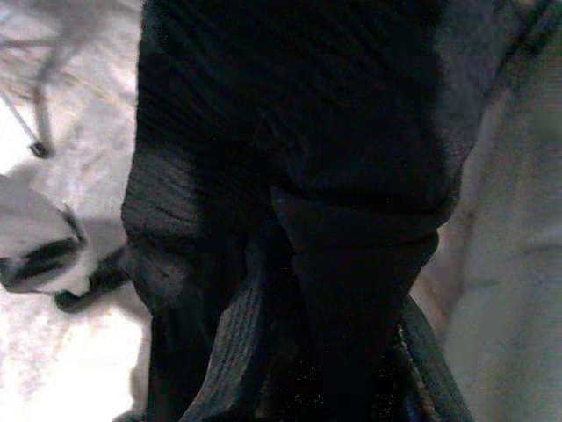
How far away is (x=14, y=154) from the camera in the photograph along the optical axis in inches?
29.01

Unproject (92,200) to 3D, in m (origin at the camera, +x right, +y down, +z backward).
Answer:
(-0.389, -0.017, -0.716)

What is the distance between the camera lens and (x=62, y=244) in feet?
1.419

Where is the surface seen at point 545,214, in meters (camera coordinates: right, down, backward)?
(0.337, 0.007, -0.445)

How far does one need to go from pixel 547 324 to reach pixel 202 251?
425 mm

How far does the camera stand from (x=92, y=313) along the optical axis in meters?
0.652

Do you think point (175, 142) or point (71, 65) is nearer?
point (175, 142)

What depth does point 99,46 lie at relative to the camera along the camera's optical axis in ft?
2.776

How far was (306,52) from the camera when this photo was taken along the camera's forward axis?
2.33 inches

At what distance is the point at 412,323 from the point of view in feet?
0.199

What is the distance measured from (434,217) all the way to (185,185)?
0.066 m

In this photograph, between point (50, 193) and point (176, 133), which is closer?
point (176, 133)

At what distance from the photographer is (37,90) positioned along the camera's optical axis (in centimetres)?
79.3

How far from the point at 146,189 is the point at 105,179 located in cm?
71.0

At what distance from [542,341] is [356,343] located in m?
0.427

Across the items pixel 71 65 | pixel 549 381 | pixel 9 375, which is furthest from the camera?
pixel 71 65

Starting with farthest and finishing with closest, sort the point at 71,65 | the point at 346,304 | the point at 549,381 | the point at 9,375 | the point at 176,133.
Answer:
the point at 71,65, the point at 9,375, the point at 549,381, the point at 176,133, the point at 346,304

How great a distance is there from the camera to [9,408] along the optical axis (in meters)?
0.589

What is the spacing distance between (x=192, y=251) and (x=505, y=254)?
0.525 m

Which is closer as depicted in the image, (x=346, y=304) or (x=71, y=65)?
(x=346, y=304)

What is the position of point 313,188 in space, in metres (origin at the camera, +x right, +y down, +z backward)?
(0.005, -0.004, -0.061)

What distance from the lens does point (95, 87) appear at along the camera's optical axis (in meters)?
0.804

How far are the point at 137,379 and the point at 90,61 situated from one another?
71.7 centimetres
